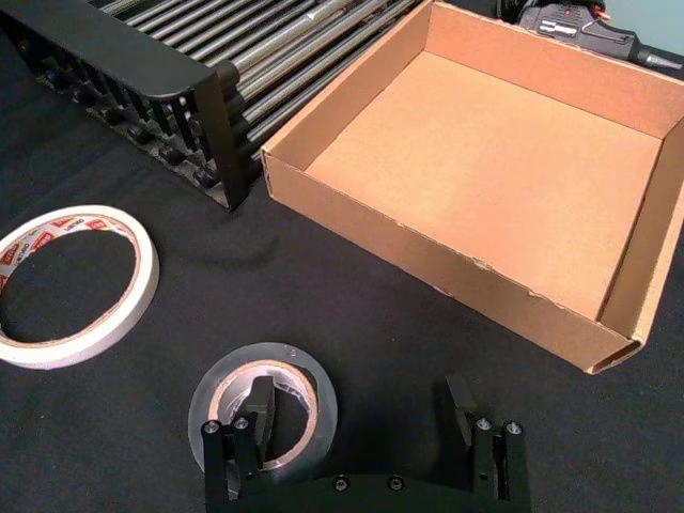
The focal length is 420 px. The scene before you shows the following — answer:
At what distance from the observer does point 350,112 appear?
0.945 feet

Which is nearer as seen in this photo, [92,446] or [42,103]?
[92,446]

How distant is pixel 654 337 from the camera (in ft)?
0.689

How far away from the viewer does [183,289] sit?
223 millimetres

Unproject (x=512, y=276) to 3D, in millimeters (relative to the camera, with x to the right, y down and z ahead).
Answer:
(91, 7, 229)

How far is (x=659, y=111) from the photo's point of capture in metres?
0.278

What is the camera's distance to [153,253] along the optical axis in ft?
0.738

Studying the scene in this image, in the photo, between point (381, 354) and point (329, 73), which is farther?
point (329, 73)

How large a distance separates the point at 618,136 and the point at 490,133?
3.54 inches

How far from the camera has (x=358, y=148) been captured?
0.924ft

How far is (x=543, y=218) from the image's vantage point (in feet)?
0.820

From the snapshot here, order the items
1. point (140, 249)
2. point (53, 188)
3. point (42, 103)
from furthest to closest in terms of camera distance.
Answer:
point (42, 103) > point (53, 188) > point (140, 249)

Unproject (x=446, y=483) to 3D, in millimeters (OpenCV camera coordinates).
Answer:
(42, 92, 175)

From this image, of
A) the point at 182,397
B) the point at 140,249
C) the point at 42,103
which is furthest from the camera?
the point at 42,103

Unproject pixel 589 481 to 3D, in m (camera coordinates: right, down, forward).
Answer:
(0.102, 0.092, 0.174)

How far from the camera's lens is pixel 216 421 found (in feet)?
0.508

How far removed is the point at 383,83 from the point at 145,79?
18.1cm

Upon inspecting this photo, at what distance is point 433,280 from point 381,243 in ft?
0.111

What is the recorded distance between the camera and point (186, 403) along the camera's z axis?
0.625ft

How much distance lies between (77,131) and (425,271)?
259 mm

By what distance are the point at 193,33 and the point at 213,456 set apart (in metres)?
0.330

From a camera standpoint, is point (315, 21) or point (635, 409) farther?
point (315, 21)

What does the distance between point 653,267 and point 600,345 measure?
0.146 feet
